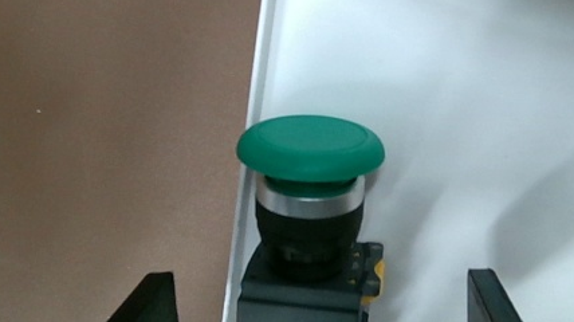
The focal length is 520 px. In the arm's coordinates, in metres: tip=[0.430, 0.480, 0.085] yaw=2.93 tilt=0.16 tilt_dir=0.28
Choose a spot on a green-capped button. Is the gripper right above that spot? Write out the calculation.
Green-capped button: pixel (310, 172)
Where the gripper would land: (321, 282)
Offset right in the picture ≈ 0.004 m
Offset up in the picture ≈ 0.046 m
Picture right, in the arm's axes = (cos(yaw), sin(yaw)) = (cos(2.93), sin(2.93)) = (-0.978, 0.210)
Picture up, in the arm's axes = (-sin(yaw), cos(yaw)) = (-0.210, -0.978)
Move = offset right · picture right + offset up · picture up = 0.004 · (-0.978, 0.210) + 0.046 · (-0.210, -0.978) = (-0.014, -0.044) m
Goal = tip + move = (0.430, 0.480) + (-0.014, -0.044) = (0.416, 0.436) m
Distance to move = √((-0.014)² + (-0.044)²) = 0.046 m
Lined up (within 0.02 m)? 0.046 ≥ 0.02, so no
